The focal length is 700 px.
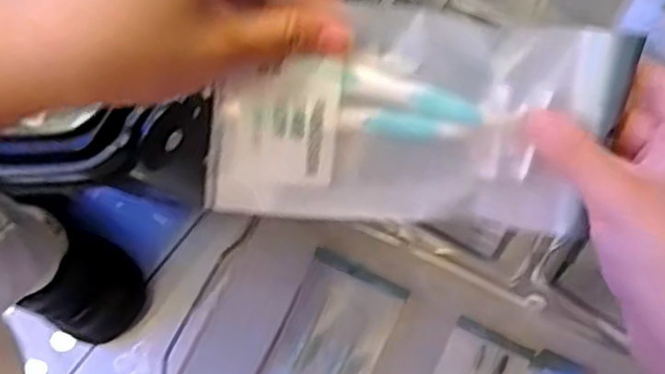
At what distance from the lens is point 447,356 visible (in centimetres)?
68.9

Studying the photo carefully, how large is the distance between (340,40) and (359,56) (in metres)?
0.01

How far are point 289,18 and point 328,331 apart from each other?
0.50 metres

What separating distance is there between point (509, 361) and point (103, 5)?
0.57 meters

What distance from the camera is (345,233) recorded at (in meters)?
0.71

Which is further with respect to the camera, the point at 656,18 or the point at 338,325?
the point at 338,325

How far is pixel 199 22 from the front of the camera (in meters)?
0.23

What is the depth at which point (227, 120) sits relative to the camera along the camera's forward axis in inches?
10.80

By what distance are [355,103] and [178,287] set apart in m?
0.53

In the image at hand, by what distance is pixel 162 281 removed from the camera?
756mm

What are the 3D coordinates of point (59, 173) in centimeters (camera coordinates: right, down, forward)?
(-13.6, -0.7, 37.6)

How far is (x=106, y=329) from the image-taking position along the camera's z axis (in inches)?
28.17

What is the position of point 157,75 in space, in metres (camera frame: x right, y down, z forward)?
(-0.055, -0.036, 0.234)

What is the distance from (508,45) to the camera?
0.28 m

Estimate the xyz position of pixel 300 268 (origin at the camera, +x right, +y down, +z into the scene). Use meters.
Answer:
(-0.030, 0.082, 0.718)

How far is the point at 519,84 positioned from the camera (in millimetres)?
280

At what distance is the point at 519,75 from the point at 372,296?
0.46 meters

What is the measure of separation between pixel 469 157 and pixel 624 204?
2.79 inches

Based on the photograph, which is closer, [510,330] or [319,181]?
[319,181]

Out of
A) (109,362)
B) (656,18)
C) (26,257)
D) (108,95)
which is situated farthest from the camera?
(109,362)

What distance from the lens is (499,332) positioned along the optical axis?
67.9 cm

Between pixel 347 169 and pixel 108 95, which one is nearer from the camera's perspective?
pixel 108 95

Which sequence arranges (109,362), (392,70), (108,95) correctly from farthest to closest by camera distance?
(109,362), (392,70), (108,95)
